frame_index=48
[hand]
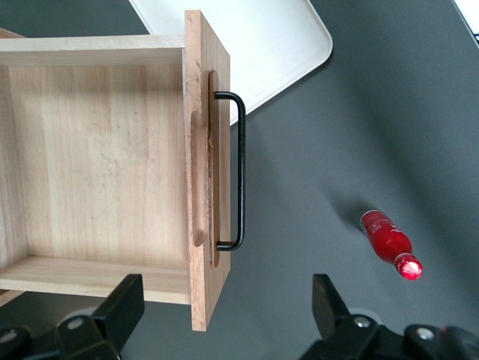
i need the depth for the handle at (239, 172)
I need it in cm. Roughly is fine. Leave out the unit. 31
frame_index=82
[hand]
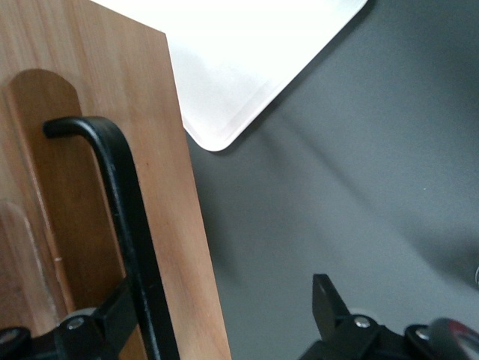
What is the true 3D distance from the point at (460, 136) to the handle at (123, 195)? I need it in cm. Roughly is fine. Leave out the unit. 31
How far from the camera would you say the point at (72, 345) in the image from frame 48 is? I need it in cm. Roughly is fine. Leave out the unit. 9
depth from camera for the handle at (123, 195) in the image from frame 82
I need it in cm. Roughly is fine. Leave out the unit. 11
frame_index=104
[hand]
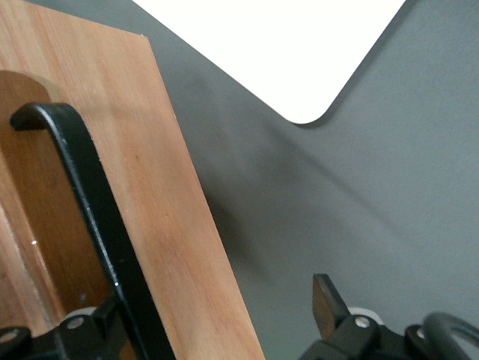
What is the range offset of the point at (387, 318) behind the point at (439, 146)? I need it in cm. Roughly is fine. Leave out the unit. 6
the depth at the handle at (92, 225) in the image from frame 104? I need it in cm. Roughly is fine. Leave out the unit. 11
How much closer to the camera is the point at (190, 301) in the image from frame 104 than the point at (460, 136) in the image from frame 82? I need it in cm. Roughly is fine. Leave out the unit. 10
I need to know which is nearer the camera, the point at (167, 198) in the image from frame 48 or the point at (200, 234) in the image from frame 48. point at (200, 234) in the image from frame 48
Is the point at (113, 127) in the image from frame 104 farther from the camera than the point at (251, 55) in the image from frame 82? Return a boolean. False
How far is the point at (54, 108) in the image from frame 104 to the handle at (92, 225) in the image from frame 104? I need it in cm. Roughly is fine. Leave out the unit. 5
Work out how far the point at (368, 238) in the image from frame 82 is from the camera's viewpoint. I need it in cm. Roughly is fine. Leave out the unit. 33
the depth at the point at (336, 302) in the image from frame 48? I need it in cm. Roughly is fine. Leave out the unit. 11
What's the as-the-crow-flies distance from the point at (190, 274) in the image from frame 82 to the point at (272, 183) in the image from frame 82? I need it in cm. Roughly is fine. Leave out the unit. 19
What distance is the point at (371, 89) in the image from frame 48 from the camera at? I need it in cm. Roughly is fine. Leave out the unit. 51
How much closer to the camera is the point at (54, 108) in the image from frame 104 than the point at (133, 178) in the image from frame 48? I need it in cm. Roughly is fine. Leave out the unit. 26
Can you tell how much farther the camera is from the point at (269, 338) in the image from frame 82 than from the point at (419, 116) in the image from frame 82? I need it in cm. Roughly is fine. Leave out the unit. 13
